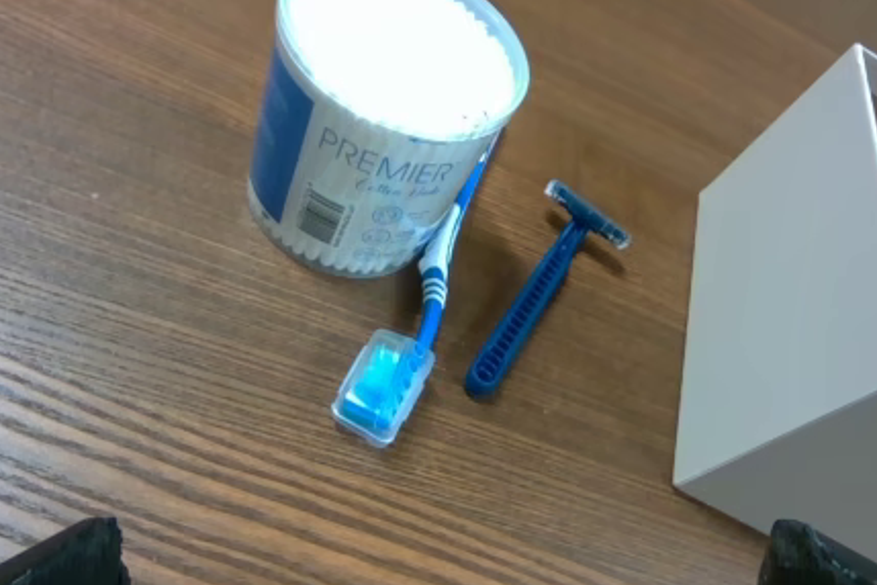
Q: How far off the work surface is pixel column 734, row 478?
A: 2.4 centimeters
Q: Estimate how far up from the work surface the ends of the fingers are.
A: 10.6 centimeters
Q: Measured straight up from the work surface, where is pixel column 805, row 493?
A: 3.6 centimeters
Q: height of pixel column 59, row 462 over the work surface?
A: 0.0 centimeters
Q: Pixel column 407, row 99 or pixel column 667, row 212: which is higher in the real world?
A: Pixel column 407, row 99
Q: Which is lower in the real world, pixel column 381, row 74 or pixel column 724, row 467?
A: Pixel column 724, row 467
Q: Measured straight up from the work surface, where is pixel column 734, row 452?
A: 3.3 centimeters
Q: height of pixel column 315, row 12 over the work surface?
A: 8.0 centimeters
